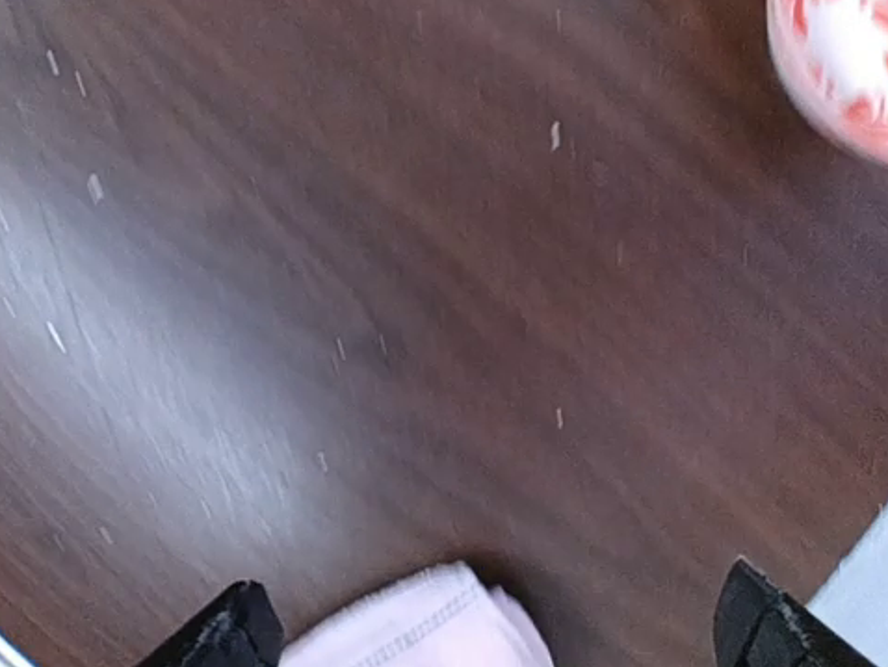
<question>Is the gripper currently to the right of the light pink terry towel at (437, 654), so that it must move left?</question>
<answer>yes</answer>
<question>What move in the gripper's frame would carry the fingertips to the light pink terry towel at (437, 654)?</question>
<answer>left: 2.3 centimetres / down: 13.9 centimetres / forward: 8.2 centimetres</answer>
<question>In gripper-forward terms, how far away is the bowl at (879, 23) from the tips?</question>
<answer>about 14.7 centimetres</answer>
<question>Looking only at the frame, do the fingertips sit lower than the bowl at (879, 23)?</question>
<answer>yes</answer>
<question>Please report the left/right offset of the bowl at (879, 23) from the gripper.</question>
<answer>right: 14.0 centimetres</answer>
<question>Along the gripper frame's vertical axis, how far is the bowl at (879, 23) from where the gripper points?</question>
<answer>up: 10.0 centimetres</answer>
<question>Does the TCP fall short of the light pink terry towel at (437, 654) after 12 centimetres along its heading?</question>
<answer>no</answer>
